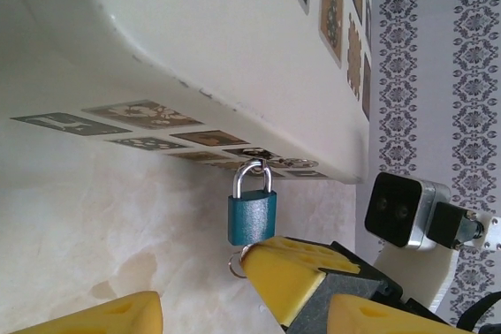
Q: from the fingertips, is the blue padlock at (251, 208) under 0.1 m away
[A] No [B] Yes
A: B
